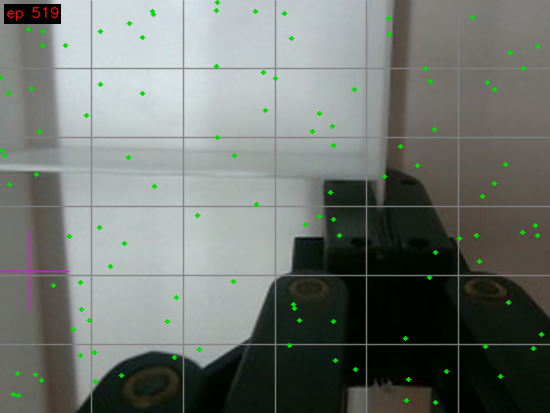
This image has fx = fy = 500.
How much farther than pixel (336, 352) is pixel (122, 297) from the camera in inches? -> The extra depth of pixel (122, 297) over pixel (336, 352) is 5.4 inches.
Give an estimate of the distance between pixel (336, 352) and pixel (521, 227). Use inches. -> distance from pixel (336, 352) to pixel (521, 227) is roughly 5.6 inches
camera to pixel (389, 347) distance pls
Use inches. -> Pixel (389, 347) has a depth from the camera of 3.4 inches.
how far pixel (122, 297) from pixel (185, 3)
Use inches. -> The segment joining pixel (122, 297) and pixel (185, 3) has a length of 4.5 inches.
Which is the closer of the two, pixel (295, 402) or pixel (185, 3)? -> In this photo, of pixel (295, 402) and pixel (185, 3), the one closer to the camera is pixel (295, 402).
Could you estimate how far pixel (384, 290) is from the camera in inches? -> The z-distance from the camera to pixel (384, 290) is 3.3 inches.
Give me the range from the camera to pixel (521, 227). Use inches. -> The distance from the camera to pixel (521, 227) is 7.0 inches.
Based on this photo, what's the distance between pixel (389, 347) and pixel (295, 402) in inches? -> Measured in 3D, the distance from pixel (389, 347) to pixel (295, 402) is 1.5 inches.
